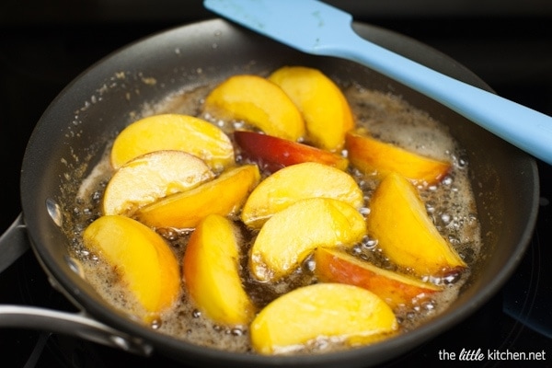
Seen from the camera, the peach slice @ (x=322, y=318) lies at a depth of 456 millimetres.
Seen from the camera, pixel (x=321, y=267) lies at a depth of 493 millimetres.
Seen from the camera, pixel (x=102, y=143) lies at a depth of 587 millimetres.
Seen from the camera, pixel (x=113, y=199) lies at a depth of 536 millimetres.
